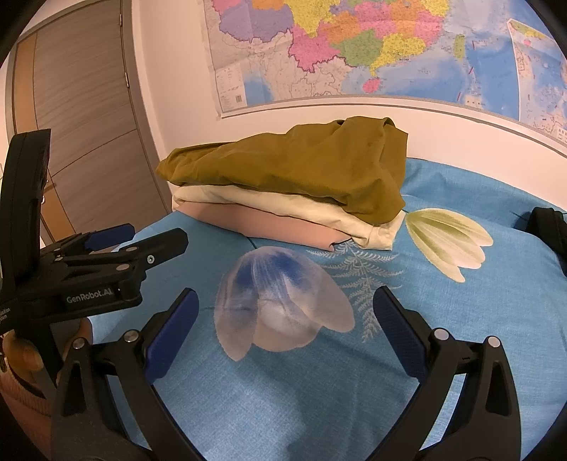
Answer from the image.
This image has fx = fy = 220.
Input: distance from camera to pixel (232, 67)?
Output: Looks like 47.3 cm.
Input: Find the distance between pixel (136, 111) and the camera.
Output: Roughly 91.4 cm from the viewpoint.
Input: Determine whether pixel (176, 211) or pixel (166, 229) is closer to the camera.
Output: Pixel (166, 229) is closer.
Input: What is the depth value of pixel (228, 100)?
Output: Looks like 55.6 cm.
